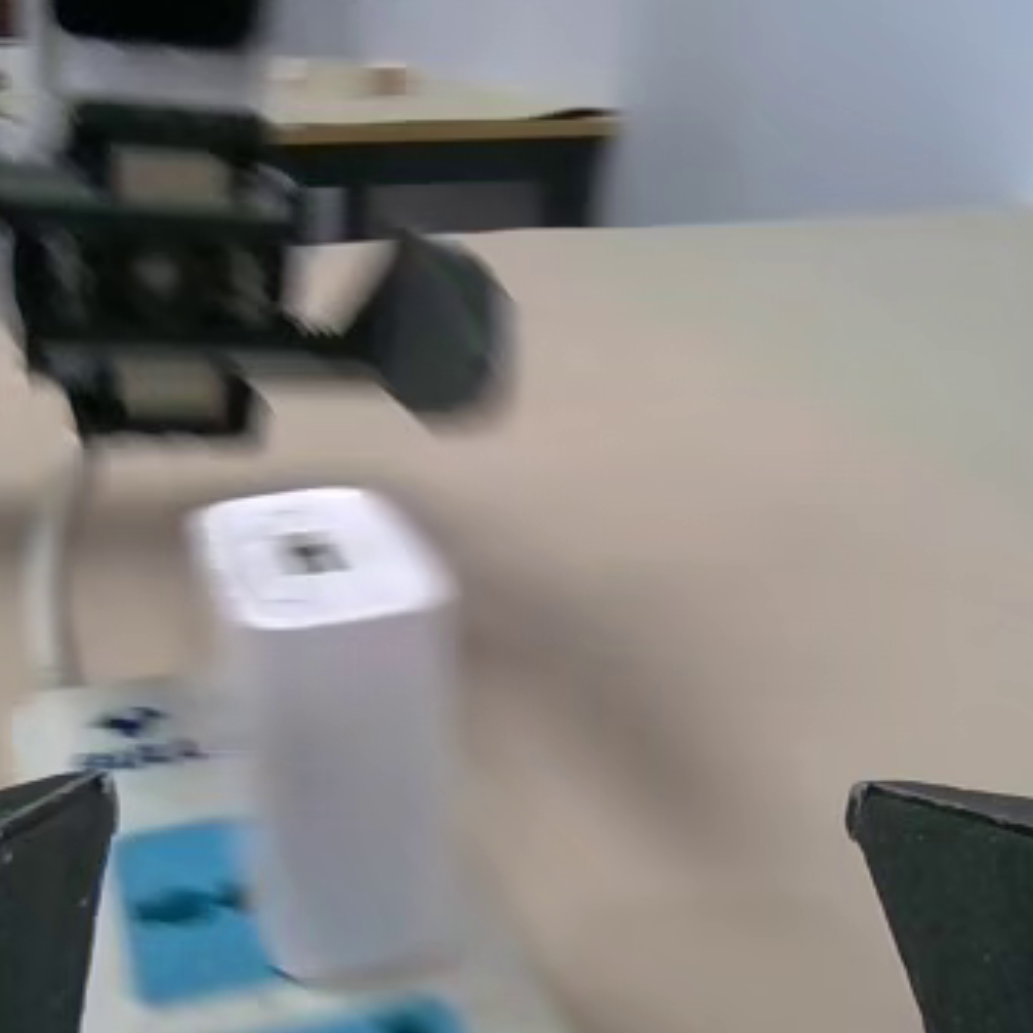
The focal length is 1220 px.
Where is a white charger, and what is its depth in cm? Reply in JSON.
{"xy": [327, 588], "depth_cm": 14.2}
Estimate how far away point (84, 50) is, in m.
0.221
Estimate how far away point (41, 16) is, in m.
0.220
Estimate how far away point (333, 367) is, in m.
0.240
